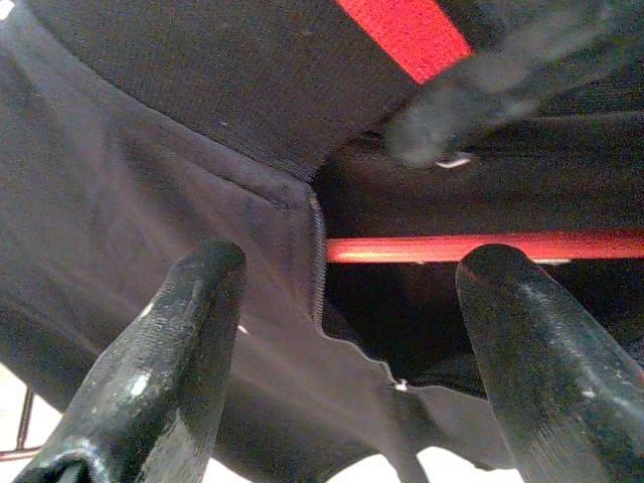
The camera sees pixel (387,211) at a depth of 11.7 cm.
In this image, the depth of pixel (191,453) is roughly 6.4 cm.
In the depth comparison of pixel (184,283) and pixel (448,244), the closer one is pixel (184,283).
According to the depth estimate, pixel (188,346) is 6.2 cm from the camera.
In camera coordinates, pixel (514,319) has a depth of 7.4 cm.
